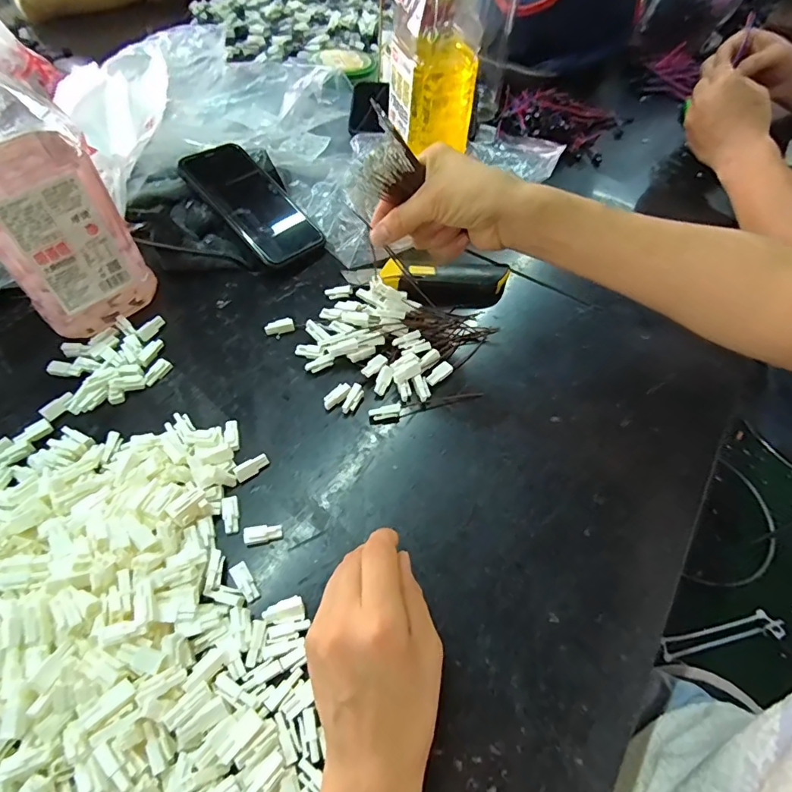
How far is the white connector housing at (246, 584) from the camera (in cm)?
31.0
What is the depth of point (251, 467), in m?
0.348
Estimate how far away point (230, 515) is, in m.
0.332
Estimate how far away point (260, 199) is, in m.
0.475
